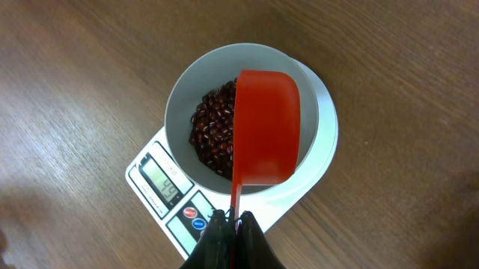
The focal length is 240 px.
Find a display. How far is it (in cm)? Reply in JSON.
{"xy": [168, 190], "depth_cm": 25.8}
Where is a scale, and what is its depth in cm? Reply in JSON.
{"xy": [180, 202], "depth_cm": 25.3}
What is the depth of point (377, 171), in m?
0.235
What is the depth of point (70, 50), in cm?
35.0
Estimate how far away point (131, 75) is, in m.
0.319
